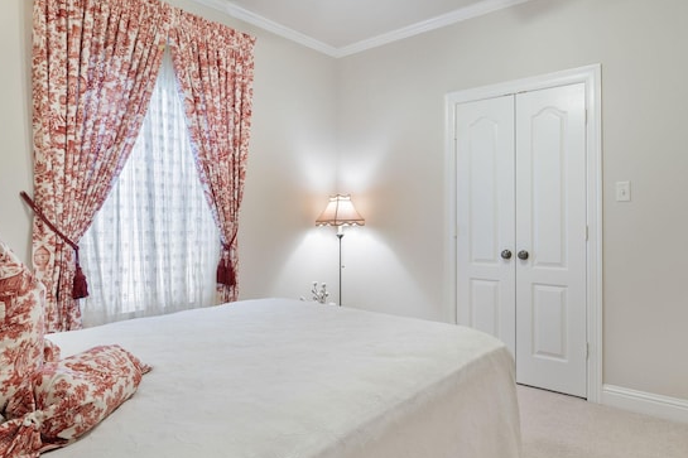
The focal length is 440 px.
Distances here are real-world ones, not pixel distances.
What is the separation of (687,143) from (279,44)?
306cm

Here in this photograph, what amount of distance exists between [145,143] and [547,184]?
2737 mm

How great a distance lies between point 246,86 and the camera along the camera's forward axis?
3389 millimetres

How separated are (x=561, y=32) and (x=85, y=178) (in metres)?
3.18

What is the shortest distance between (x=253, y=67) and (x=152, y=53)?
83 cm

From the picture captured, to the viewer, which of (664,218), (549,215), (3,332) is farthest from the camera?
(549,215)

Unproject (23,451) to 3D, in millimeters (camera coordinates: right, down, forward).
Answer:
(-626, 435, 889)

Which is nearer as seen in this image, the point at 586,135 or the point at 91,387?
the point at 91,387

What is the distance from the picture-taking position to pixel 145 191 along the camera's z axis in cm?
291

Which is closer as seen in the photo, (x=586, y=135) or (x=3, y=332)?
(x=3, y=332)

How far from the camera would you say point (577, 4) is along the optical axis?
113 inches

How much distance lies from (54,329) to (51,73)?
1.38 metres

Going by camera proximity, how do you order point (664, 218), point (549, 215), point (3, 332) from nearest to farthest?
point (3, 332), point (664, 218), point (549, 215)

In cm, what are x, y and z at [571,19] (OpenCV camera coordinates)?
(155, -143, 289)

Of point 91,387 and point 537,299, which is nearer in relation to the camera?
point 91,387

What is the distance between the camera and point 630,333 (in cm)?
267

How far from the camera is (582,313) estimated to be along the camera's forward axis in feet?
9.38

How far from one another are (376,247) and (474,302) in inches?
40.9

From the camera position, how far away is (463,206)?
344cm

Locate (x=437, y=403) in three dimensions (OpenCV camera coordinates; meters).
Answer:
(0.28, 0.52, 1.30)

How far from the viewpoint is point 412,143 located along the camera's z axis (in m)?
3.76

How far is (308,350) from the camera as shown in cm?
161

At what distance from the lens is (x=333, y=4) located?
131 inches
